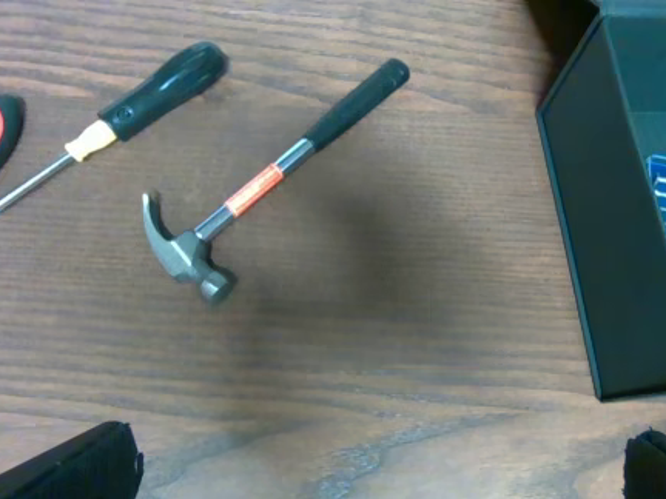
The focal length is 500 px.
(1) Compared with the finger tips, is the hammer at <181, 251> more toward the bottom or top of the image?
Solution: Top
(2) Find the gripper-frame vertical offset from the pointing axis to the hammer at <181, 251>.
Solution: 1.0 inches down
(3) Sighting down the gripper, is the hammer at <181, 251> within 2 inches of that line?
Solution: No
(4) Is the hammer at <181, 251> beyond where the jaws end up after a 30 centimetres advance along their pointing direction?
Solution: No
